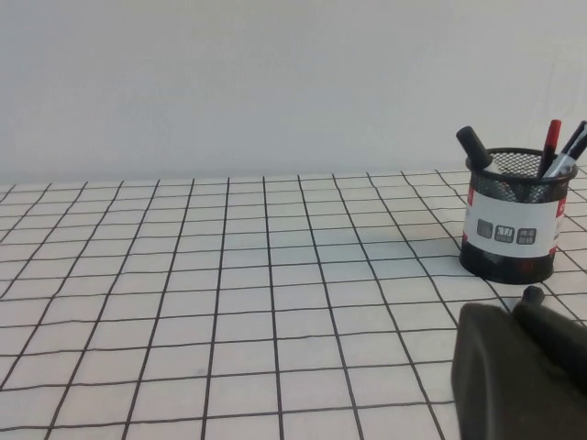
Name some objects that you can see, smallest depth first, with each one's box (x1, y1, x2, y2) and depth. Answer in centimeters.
black mesh pen holder: [460, 148, 578, 284], 47.2 cm
black marker: [456, 126, 501, 174], 47.9 cm
red pen: [537, 119, 561, 178], 50.7 cm

